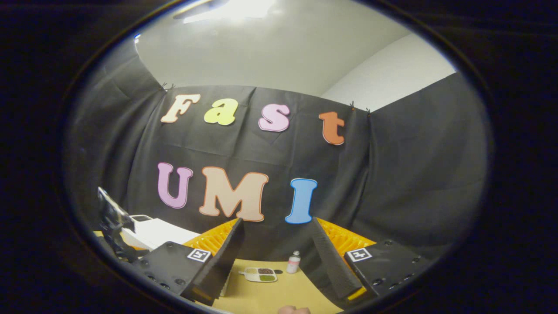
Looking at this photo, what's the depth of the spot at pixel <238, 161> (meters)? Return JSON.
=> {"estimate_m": 0.766}
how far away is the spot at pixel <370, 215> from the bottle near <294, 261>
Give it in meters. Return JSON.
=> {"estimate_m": 0.531}
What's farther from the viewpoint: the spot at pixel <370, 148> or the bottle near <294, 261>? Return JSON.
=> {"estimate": "spot at pixel <370, 148>"}
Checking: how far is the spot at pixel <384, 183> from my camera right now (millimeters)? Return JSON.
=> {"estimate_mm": 641}
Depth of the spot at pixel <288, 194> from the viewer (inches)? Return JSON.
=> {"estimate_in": 29.8}
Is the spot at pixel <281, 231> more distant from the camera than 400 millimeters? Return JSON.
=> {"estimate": true}
